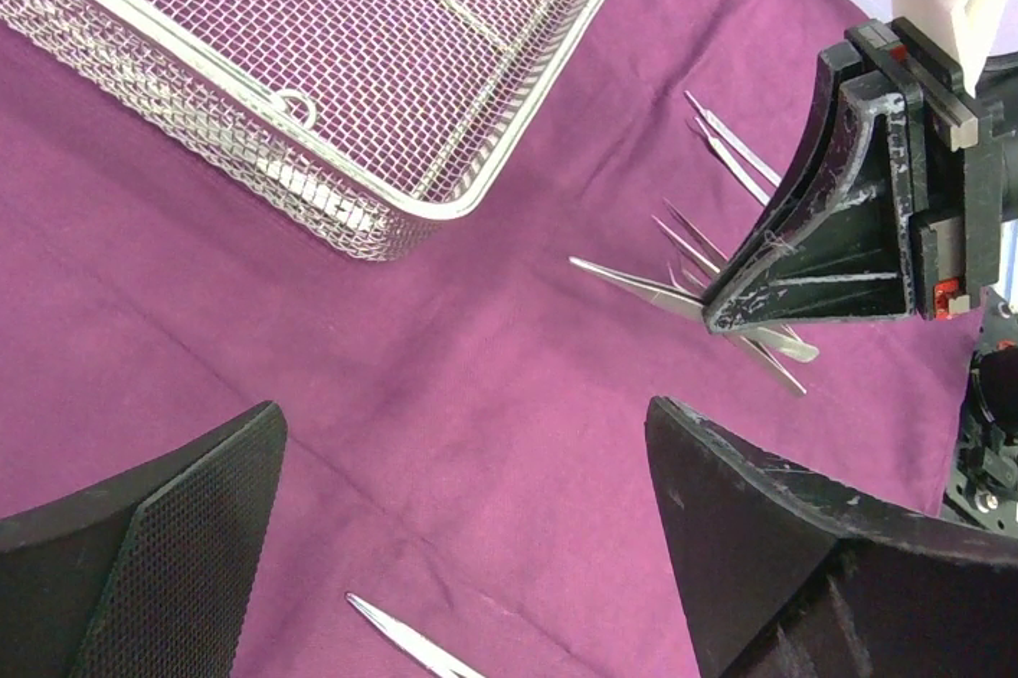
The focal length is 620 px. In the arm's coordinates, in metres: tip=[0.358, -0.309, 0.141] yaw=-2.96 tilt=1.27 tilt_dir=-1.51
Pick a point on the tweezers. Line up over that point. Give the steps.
Tweezers: at (406, 638)
Where the gripper would land: (356, 479)
Gap right in the picture ≈ 0.024 m
Gap up in the picture ≈ -0.060 m
Picture right, in the arm's axes = (cos(yaw), sin(yaw)) = (cos(-2.96), sin(-2.96)) = (-0.984, -0.181)
Picture up, in the arm's axes = (-sin(yaw), cos(yaw)) = (0.181, -0.984)
Move = gap right × picture right + gap up × picture up = 0.024 × (-0.984, -0.181) + (-0.060) × (0.181, -0.984) = (-0.034, 0.055) m
New position = tip + move = (0.358, -0.309) + (-0.034, 0.055) = (0.324, -0.254) m
Distance to move = √((-0.034)² + 0.055²) = 0.065 m
Lined up already (within 0.02 m)? 0.065 ≥ 0.02, so no
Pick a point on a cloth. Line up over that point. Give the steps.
Cloth: at (92, 300)
Where the gripper would land: (356, 479)
Gap right in the picture ≈ -0.106 m
Gap up in the picture ≈ 0.059 m
Picture right, in the arm's axes = (cos(yaw), sin(yaw)) = (cos(-2.96), sin(-2.96)) = (-0.984, -0.181)
Picture up, in the arm's axes = (-sin(yaw), cos(yaw)) = (0.181, -0.984)
Move = gap right × picture right + gap up × picture up = -0.106 × (-0.984, -0.181) + 0.059 × (0.181, -0.984) = (0.115, -0.039) m
New position = tip + move = (0.358, -0.309) + (0.115, -0.039) = (0.473, -0.348) m
Distance to move = √(0.115² + (-0.039)²) = 0.121 m
Lined up already (within 0.02 m)? 0.121 ≥ 0.02, so no
